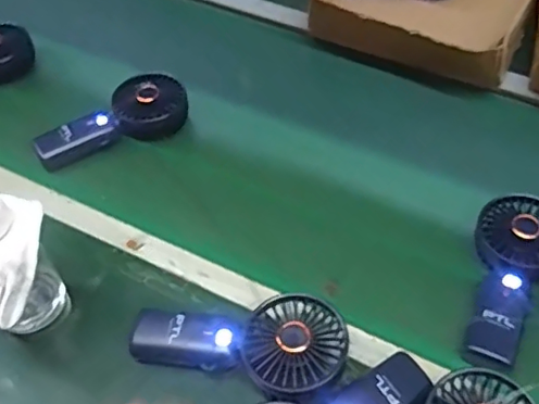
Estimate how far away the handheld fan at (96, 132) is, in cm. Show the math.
Edge pixels: (33, 142), (187, 96)
True size ~ 18.9 cm
Size in the image = sqrt((187 - 33)**2 + (142 - 96)**2) = 161 px
Focal length ~ 620 px
Depth = focal length * true size / size in the image = 620 * 18.9 / 161 = 72.8 cm
